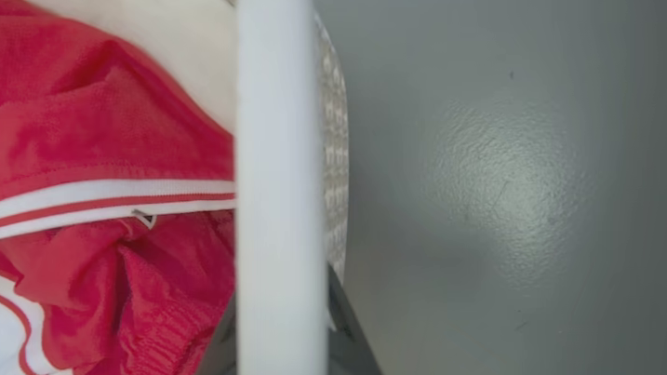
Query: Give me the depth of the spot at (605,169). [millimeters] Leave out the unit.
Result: 201
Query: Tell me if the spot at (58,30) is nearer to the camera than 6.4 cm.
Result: No.
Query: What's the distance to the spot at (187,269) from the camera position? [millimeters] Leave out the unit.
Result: 165
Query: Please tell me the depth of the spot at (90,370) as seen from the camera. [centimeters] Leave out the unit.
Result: 15.3
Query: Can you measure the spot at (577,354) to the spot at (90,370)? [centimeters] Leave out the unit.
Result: 20.2
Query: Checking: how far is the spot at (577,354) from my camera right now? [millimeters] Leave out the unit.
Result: 204
